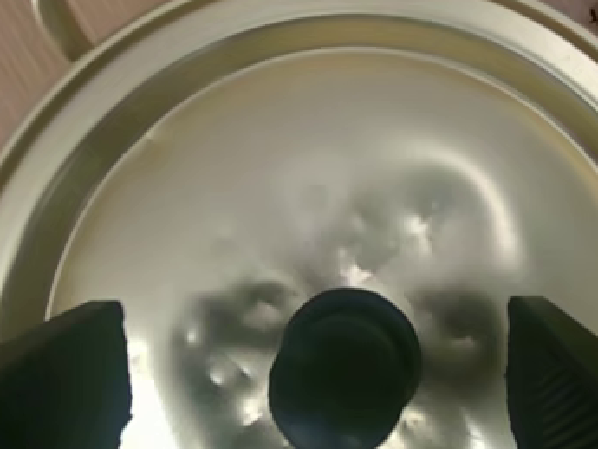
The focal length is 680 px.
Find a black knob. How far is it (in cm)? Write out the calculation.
Position in the image: (345, 371)
Opposite edges: (280, 344), (405, 406)
Size in the image = √((405 − 280)² + (406 − 344)²) = 140 px
Actual size ≈ 2.5 cm
Depth = focal length × actual size / size in the image = 680 × 2.5 / 140 = 12.1 cm
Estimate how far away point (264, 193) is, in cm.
14.8
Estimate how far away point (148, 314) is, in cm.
14.6
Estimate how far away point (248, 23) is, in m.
0.150
